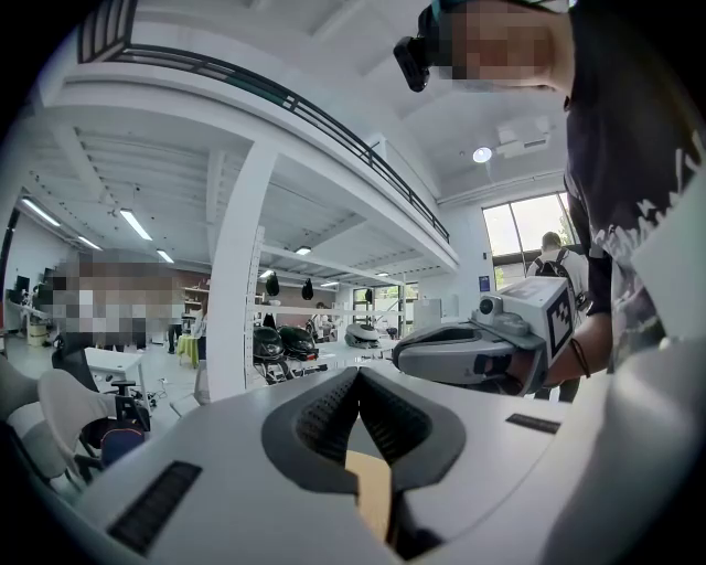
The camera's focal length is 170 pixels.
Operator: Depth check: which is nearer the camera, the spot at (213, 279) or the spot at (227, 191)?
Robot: Should be the spot at (213, 279).
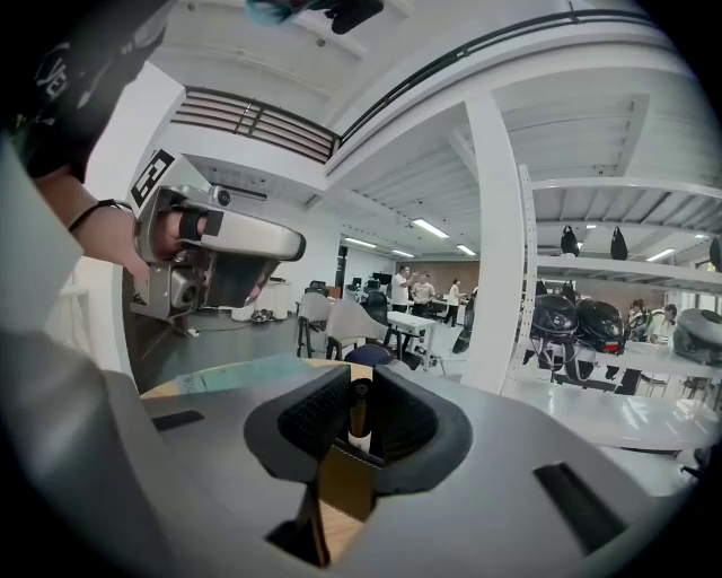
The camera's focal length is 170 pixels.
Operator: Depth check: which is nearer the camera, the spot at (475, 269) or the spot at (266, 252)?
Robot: Should be the spot at (266, 252).
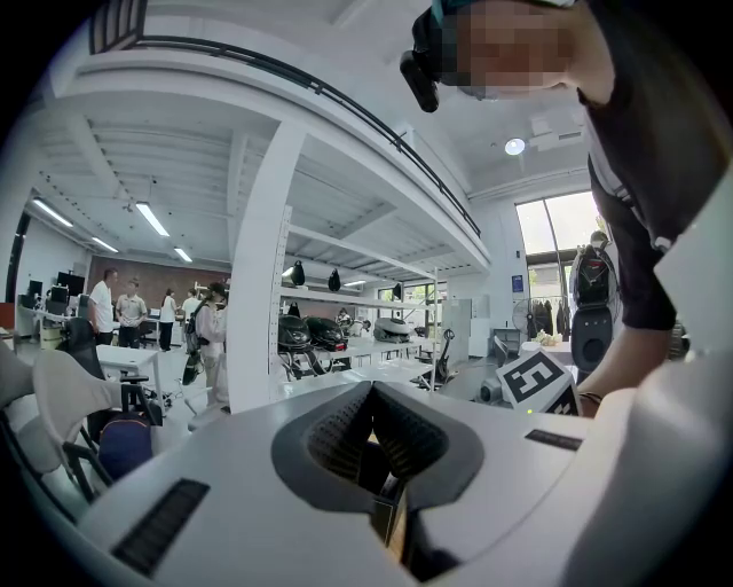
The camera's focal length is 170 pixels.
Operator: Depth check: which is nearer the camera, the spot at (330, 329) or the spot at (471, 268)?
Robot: Should be the spot at (330, 329).
